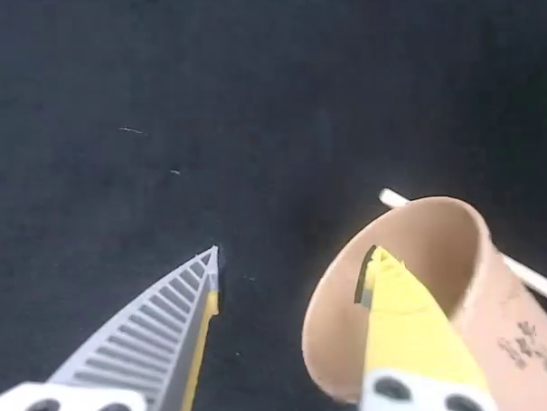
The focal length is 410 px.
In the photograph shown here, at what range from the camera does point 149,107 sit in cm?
16.0

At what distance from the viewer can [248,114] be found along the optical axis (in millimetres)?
160

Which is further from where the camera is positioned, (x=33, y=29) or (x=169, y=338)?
(x=33, y=29)

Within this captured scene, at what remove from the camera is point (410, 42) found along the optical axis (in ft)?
0.512

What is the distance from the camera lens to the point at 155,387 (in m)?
0.078

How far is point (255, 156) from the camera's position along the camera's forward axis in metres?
0.163

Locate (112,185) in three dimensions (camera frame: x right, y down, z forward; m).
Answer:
(-0.065, -0.008, 0.164)

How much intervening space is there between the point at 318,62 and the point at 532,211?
0.103 m

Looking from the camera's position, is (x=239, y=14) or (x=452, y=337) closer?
(x=452, y=337)

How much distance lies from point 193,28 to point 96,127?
0.177ft

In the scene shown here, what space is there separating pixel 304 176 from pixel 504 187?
0.078m

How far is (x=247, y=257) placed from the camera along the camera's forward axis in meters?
0.170

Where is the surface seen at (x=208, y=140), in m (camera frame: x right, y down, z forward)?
(-0.026, -0.026, 0.162)

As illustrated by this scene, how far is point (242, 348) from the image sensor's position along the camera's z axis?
176mm

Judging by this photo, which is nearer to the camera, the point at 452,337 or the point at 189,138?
the point at 452,337

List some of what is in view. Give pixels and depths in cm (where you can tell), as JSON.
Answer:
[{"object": "paper cup", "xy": [474, 261]}, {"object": "black table", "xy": [122, 79], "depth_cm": 15.9}]

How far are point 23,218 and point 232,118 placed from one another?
0.311 feet

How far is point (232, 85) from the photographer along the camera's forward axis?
15.8 centimetres
